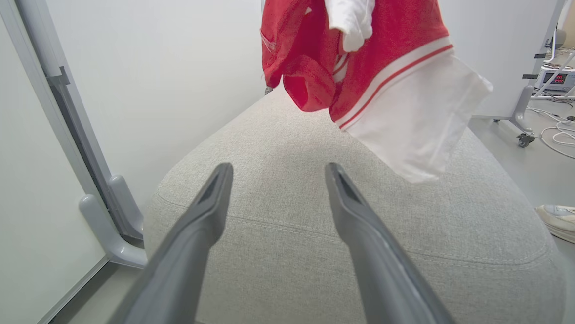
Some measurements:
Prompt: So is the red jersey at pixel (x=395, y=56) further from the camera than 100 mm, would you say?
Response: yes

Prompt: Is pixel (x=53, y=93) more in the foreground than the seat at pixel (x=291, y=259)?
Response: no

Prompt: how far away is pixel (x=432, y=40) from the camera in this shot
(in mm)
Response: Estimated at 204 mm.

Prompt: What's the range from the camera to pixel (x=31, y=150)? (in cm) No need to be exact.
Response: 42 cm, roughly.

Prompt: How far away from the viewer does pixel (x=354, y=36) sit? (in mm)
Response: It's 179 mm away.

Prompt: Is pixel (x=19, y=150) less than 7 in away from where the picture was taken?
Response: no

